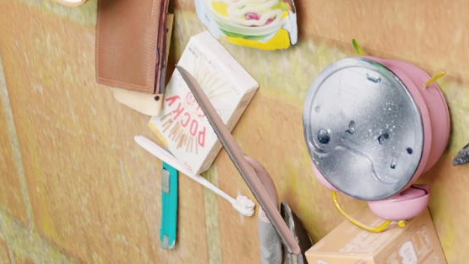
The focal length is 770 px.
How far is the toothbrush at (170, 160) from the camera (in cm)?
89.6
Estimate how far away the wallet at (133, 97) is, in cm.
86.6
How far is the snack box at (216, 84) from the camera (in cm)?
83.8
